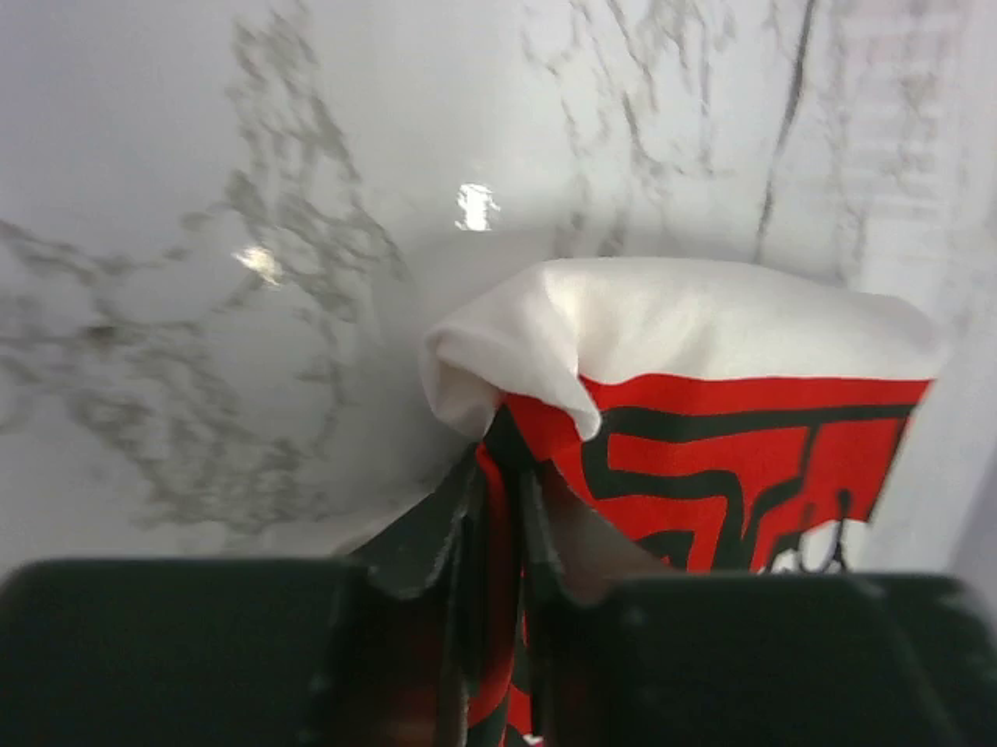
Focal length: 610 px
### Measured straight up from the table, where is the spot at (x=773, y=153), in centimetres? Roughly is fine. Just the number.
0

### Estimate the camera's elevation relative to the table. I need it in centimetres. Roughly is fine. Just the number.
11

